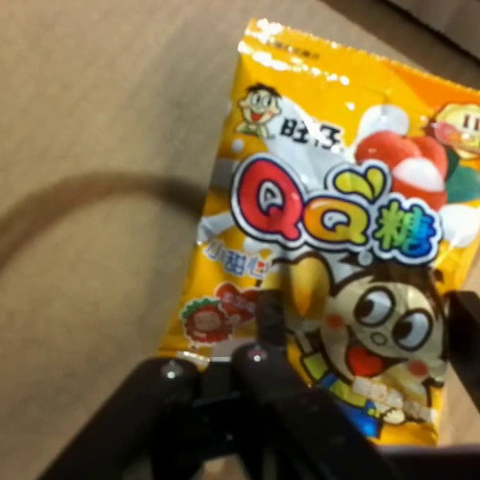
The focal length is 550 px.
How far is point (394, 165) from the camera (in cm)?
14.5
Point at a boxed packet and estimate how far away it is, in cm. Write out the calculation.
Pixel: (370, 152)
Endpoints: (207, 193), (464, 277)
Apparent size = sqrt((464 - 207)**2 + (277 - 193)**2) = 270 px
Physical size ~ 7.4 cm
Distance = focal length * physical size / apparent size = 550 * 7.4 / 270 = 15.1 cm
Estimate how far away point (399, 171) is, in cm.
14.5
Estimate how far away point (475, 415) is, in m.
0.17
